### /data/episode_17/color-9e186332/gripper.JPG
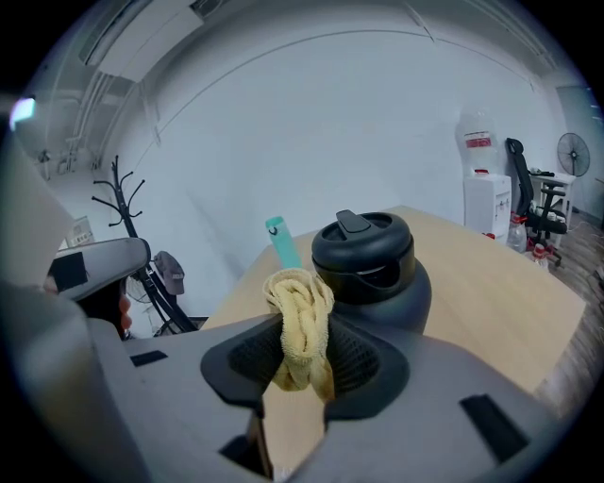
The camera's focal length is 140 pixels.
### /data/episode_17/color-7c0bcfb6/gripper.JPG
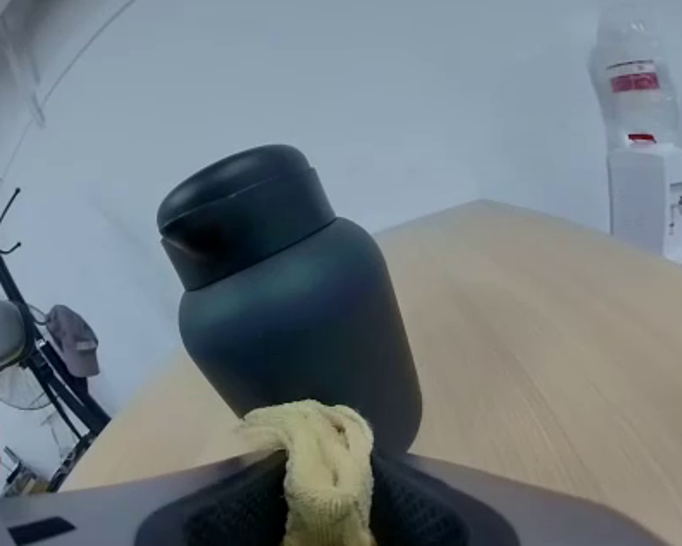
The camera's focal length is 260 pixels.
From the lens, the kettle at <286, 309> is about 10.9cm away.
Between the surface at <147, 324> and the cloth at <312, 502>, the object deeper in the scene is the surface at <147, 324>.
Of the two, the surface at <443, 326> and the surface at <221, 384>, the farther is the surface at <443, 326>.
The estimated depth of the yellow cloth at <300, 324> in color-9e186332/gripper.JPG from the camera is 9.5cm.
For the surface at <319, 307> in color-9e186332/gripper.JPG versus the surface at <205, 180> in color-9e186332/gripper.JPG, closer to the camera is the surface at <319, 307> in color-9e186332/gripper.JPG.
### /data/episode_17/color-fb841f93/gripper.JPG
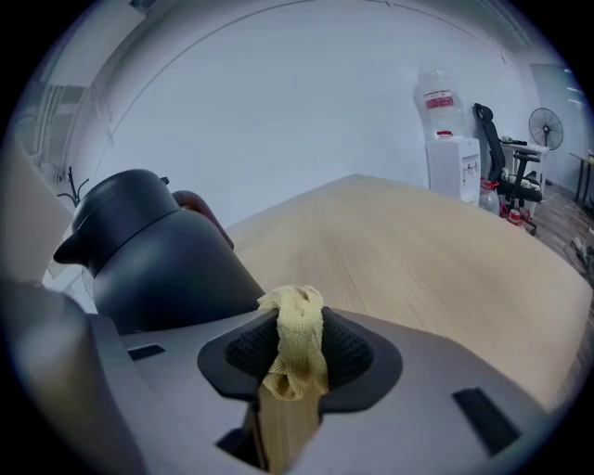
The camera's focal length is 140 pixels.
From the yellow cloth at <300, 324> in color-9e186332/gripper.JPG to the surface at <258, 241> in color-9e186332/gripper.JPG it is 107.8cm.
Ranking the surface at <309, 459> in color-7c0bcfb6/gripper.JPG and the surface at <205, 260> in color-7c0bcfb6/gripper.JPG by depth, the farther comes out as the surface at <205, 260> in color-7c0bcfb6/gripper.JPG.
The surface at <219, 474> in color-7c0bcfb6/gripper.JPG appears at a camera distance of 6.9cm.
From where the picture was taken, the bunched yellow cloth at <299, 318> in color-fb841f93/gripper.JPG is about 9.8cm away.
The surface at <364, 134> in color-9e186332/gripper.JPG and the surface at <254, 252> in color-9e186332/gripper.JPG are 117.4cm apart.
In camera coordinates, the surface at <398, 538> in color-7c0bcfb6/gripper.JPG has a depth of 6.3cm.
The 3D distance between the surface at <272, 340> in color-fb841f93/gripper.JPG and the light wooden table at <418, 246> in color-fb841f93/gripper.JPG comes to 24.0cm.
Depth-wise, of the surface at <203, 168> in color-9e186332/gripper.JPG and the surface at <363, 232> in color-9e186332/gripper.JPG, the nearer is the surface at <363, 232> in color-9e186332/gripper.JPG.
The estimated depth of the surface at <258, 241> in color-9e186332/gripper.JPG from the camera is 110.8cm.
